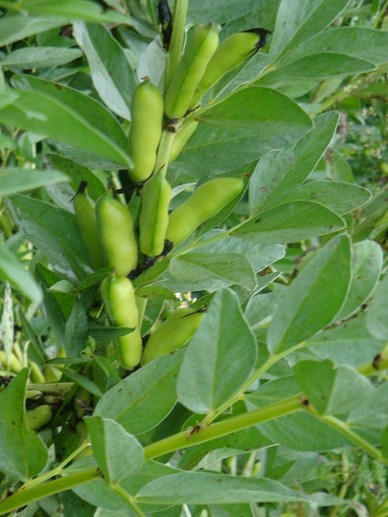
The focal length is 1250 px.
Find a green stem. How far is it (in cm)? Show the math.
Position in the image: (224, 428)
Edge pixels: (144, 452), (300, 402)
Span in the image = √((300 - 144)² + (452 - 402)²) = 164 px
True span ≈ 9.7 cm
Distance = focal length · true span / span in the image = 1250 · 9.7 / 164 = 73.9 cm
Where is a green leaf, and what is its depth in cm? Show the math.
Position in the image: (216, 490)
Edge pixels: (140, 490), (308, 498)
Span in the image = √((308 - 140)² + (498 - 490)²) = 168 px
True span ≈ 10.1 cm
Distance = focal length · true span / span in the image = 1250 · 10.1 / 168 = 75.1 cm
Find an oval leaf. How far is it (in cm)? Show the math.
Position in the image: (217, 356)
Edge pixels: (198, 412), (236, 297)
Span in the image = √((236 - 198)² + (412 - 297)²) = 121 px
True span ≈ 7.1 cm
Distance = focal length · true span / span in the image = 1250 · 7.1 / 121 = 73.3 cm
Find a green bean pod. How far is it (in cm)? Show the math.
Position in the image: (145, 129)
Edge pixels: (141, 181), (148, 80)
Span in the image = √((148 - 141)² + (181 - 80)²) = 101 px
True span ≈ 6.6 cm
Distance = focal length · true span / span in the image = 1250 · 6.6 / 101 = 81.7 cm
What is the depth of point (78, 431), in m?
0.882
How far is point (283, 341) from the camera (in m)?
0.775
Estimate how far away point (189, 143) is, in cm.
88.0
